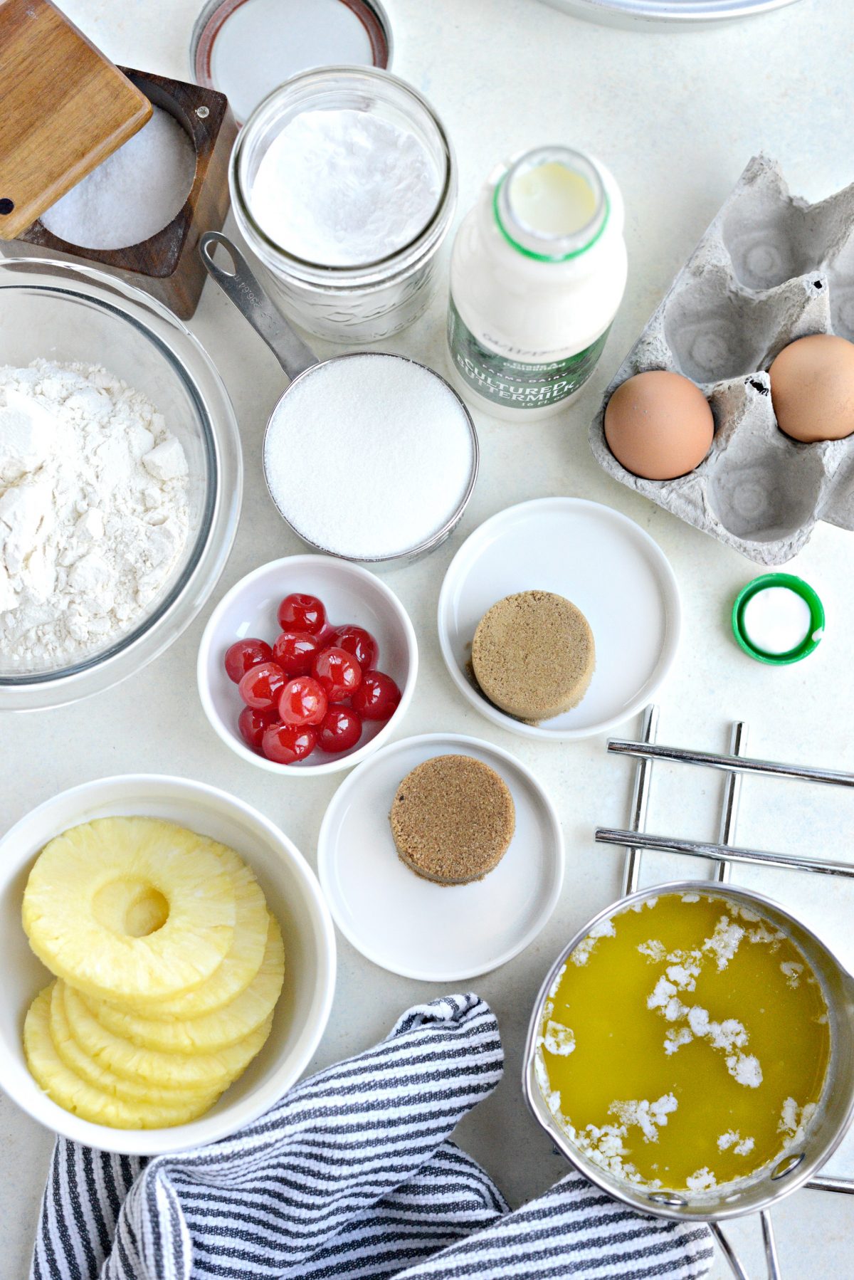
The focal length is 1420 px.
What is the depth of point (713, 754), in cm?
61.4
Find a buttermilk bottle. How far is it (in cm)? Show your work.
Pixel: (535, 282)
Edges: (504, 418), (568, 149)
Span in pixels = sqrt((568 - 504)^2 + (418 - 149)^2) = 277 px
True span: about 9.9 cm
Depth = focal length * true span / span in pixels = 1420 * 9.9 / 277 = 50.8 cm
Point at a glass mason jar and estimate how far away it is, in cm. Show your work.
Pixel: (368, 282)
Edges: (334, 67), (360, 341)
Span in pixels = sqrt((360 - 334)^2 + (341 - 67)^2) = 275 px
True span: about 10.7 cm
Depth = focal length * true span / span in pixels = 1420 * 10.7 / 275 = 55.3 cm
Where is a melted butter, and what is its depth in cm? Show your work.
Pixel: (685, 1042)
Edges: (613, 1170), (757, 917)
Span in pixels = sqrt((757 - 613)^2 + (1170 - 917)^2) = 291 px
True span: about 12.1 cm
Depth = focal length * true span / span in pixels = 1420 * 12.1 / 291 = 59.0 cm
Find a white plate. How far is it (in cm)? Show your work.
Pixel: (418, 903)
Edges: (320, 833), (554, 908)
Span in pixels = sqrt((554 - 320)^2 + (908 - 833)^2) = 246 px
True span: about 10.6 cm
Depth = focal length * true span / span in pixels = 1420 * 10.6 / 246 = 61.2 cm
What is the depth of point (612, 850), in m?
0.62
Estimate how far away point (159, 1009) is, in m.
0.53
